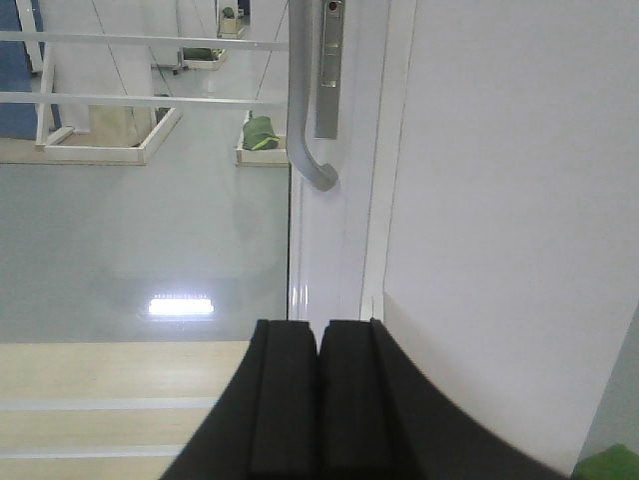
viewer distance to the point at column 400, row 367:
3.7 in.
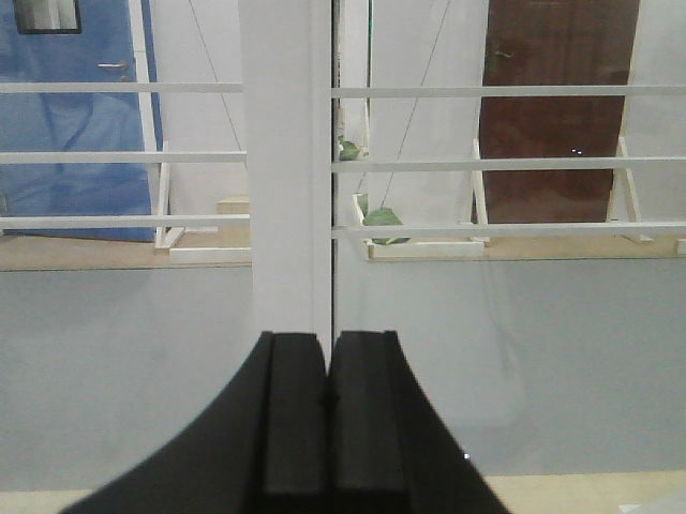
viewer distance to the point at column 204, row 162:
20.5 in.
